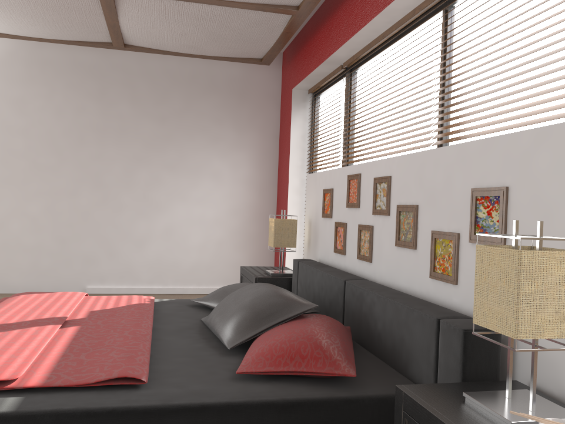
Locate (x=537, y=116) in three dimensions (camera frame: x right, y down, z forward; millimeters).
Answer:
(1025, -383, 2097)

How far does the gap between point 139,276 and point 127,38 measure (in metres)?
2.29

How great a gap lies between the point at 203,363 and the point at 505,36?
1.90 m

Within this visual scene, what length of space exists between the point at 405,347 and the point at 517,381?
0.48m

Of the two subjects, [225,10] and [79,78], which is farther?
[79,78]

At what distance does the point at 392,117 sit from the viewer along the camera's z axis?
11.2 feet

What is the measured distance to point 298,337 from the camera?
6.37ft

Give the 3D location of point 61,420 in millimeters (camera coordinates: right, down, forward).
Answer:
(-638, 601, 1504)

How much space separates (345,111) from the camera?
4.09m

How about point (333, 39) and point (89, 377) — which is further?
point (333, 39)

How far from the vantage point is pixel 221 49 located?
469 cm

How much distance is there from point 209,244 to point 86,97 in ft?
6.24

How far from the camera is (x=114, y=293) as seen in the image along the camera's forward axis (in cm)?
523

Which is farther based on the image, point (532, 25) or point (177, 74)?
point (177, 74)

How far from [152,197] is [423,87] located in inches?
126

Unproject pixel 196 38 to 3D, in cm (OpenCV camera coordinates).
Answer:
(-72, -145, 437)

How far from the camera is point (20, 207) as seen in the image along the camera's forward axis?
198 inches

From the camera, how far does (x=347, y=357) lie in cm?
189

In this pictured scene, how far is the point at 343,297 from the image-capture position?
269 centimetres

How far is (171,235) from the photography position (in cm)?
537

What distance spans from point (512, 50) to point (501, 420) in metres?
1.58

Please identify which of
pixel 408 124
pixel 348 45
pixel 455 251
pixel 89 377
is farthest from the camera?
pixel 348 45

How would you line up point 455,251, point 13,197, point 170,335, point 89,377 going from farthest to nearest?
1. point 13,197
2. point 170,335
3. point 455,251
4. point 89,377
